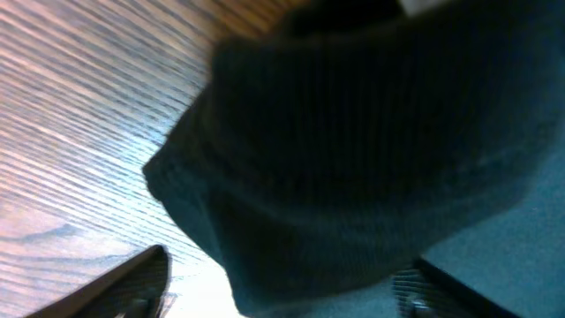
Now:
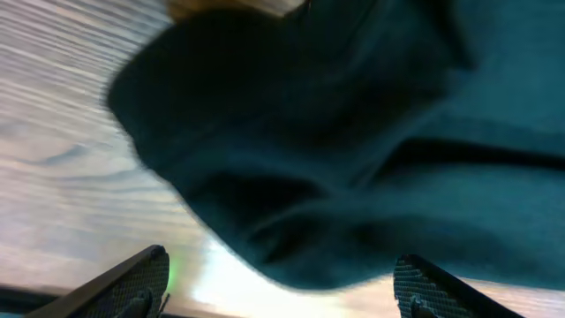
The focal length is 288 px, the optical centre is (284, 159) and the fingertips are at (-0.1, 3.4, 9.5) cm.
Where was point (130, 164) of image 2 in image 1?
[122, 249]
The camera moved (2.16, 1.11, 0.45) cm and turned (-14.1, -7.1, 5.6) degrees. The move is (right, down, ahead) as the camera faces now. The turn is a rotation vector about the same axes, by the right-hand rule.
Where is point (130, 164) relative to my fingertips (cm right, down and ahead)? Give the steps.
Same point in image 1: (122, 249)
Lens distortion: small
Corrected for the turn = (122, 249) rotated by (14.1, 7.1, -5.6) degrees = (178, 185)
Parallax in x = 178 - 130 = 48 px
Pixels from centre = 178 - 284 = -106 px
Depth = (focal length * move right - pixels from centre * move ahead) / parallax = (288 * 2.16 - (-106) * 0.45) / 48 = (622.08 - (-47.7)) / 48 = 669.78 / 48 = 14.0 cm
Right of the camera = (x - centre x) * depth / focal length = (130 - 284) * 14.0 / 288 = -7.5 cm
Down from the camera = (y - centre y) * depth / focal length = (164 - 159) * 14.0 / 288 = 0.2 cm
Offset = (right, down, depth) - fingertips = (-7.5, 0.2, 14.0) - (-0.1, 3.4, 9.5) = (-7.4, -3.2, 4.5) cm
If I closed now, would that point be between the fingertips? no
